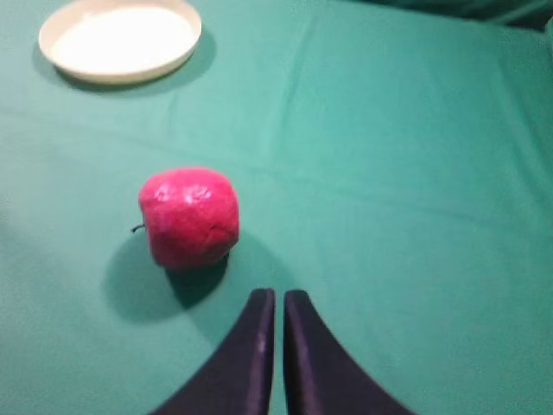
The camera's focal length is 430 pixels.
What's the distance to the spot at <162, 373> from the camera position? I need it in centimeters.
27.2 cm from the camera.
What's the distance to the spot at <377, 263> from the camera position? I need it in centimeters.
32.4 cm from the camera.
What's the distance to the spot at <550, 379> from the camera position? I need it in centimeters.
27.2 cm from the camera.
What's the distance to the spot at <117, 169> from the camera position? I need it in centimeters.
38.3 cm from the camera.
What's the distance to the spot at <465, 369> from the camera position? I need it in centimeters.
27.6 cm from the camera.
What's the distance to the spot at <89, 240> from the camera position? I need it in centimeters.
33.6 cm from the camera.
